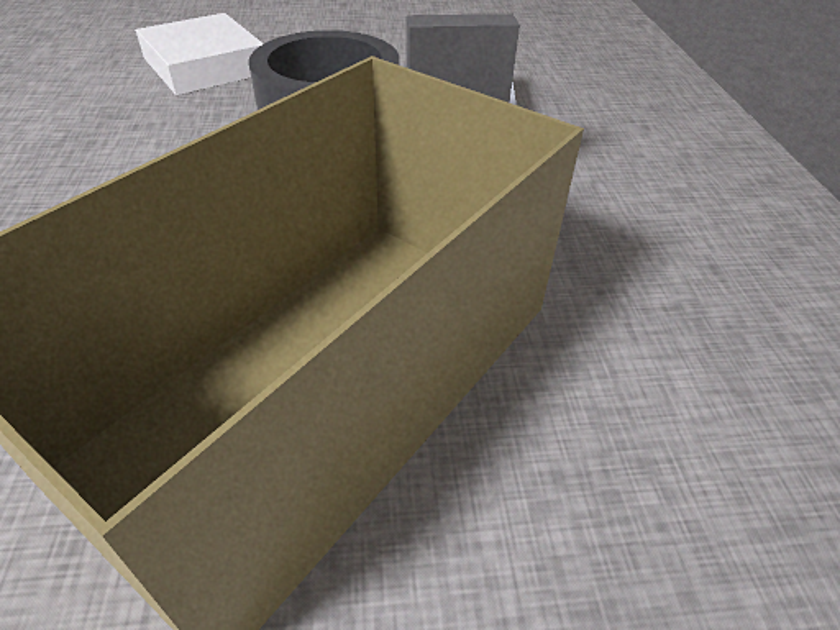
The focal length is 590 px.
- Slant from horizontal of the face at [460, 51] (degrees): 90
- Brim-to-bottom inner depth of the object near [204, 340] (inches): 3.8
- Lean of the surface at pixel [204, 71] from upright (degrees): 0
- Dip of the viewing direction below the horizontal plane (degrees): 45
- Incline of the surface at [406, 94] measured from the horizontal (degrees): 90
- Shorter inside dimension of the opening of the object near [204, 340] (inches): 4.1
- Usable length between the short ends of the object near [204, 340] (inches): 8.0
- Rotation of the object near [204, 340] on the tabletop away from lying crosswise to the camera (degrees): 53
